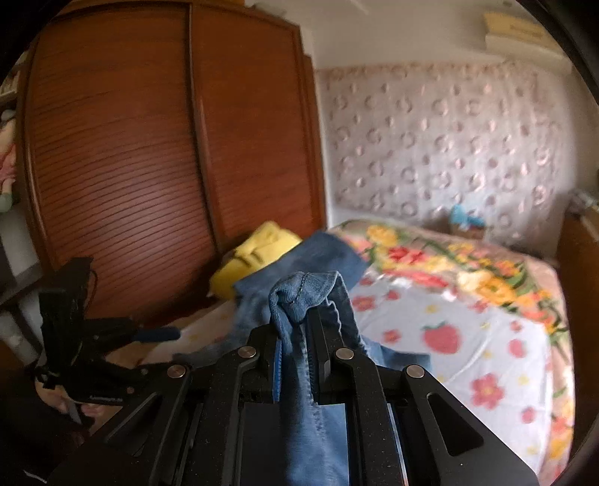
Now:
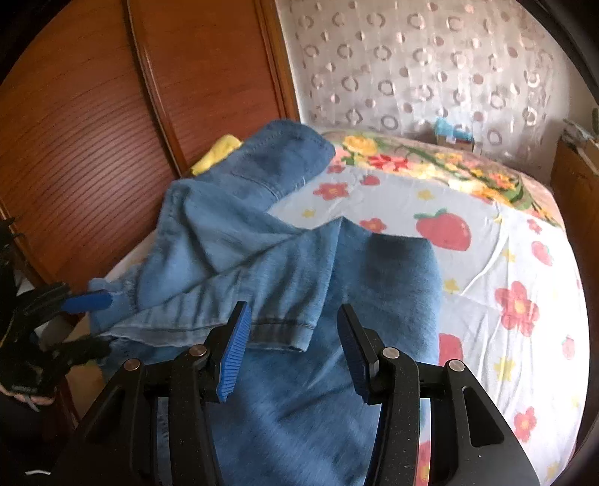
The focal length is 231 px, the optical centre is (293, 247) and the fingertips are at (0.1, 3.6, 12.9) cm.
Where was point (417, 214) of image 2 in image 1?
[424, 325]
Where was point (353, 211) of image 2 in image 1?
[377, 323]
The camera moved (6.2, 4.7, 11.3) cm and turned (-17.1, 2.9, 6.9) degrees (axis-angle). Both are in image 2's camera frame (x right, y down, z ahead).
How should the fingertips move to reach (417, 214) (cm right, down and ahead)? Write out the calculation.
Match in image 1: (424, 325)
Lens distortion: too large to triangulate
Depth by eye ≈ 27.2 cm
Right of the camera ≈ 16.6 cm
Down from the camera ≈ -4.5 cm
From the fingertips = (right, down, depth) − fingertips = (16.6, -4.5, 27.2) − (0.1, 3.6, 12.9) = (16.5, -8.1, 14.3) cm
Between the fingers? no
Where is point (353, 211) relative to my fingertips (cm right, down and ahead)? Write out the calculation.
Match in image 1: (377, 323)
Lens distortion: too large to triangulate
Depth by eye ≈ 29.9 cm
Right of the camera ≈ 8.0 cm
Down from the camera ≈ -4.9 cm
From the fingertips = (right, down, depth) − fingertips = (8.0, -4.9, 29.9) − (0.1, 3.6, 12.9) = (7.9, -8.5, 17.0) cm
Between the fingers? no
